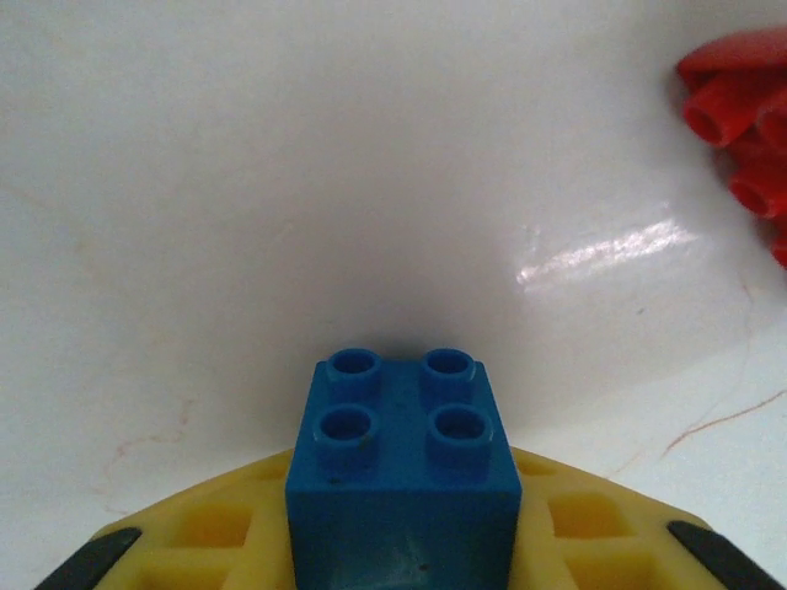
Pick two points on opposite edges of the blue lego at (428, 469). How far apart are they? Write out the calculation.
Actual size ≈ 3.2 cm
Edges: (290, 469), (515, 469)
Apparent size = 515 − 290 = 225 px
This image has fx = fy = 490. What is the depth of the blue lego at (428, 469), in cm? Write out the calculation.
Distance = focal length × actual size / apparent size = 490 × 3.2 / 225 = 7.0 cm
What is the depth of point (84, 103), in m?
0.076
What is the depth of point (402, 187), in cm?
8.4
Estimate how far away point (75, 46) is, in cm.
7.3
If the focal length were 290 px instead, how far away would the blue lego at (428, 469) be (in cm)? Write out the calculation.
Distance = focal length × actual size / apparent size = 290 × 3.2 / 225 = 4.1 cm
